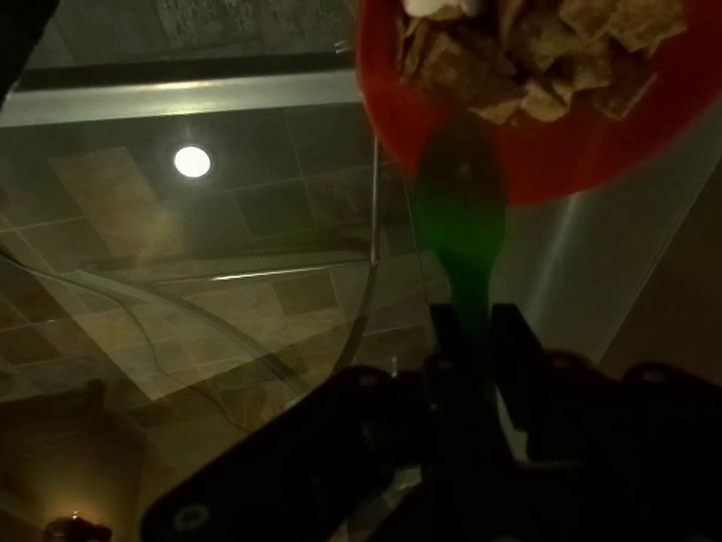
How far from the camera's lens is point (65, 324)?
1434mm

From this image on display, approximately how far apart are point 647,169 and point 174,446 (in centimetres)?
211.4

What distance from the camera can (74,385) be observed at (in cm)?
166.4

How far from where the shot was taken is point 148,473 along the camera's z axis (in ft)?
7.191

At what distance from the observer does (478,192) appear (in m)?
0.169

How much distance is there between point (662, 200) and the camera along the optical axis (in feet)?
0.856

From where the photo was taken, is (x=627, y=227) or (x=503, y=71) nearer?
(x=503, y=71)

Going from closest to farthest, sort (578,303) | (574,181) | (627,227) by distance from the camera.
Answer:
(574,181) < (627,227) < (578,303)

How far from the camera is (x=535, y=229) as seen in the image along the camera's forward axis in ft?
0.963

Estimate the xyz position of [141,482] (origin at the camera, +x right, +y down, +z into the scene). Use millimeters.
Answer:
(-872, 845, 2220)

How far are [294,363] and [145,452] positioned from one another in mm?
774

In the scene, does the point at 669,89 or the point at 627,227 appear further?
the point at 627,227

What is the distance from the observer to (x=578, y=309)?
0.335 meters

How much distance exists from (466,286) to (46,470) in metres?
2.340

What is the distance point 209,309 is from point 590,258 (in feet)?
4.116

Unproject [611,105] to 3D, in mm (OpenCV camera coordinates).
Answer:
(86, -57, 187)

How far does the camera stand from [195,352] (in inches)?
62.09

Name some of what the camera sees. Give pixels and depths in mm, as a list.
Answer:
- green spoon [465, 222]: 168 mm
